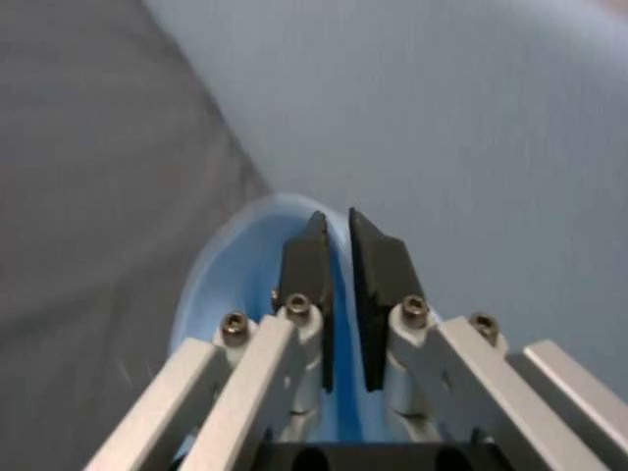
From the camera, how far is the point at x=405, y=229? Use metres. Roughly is fine.
0.44
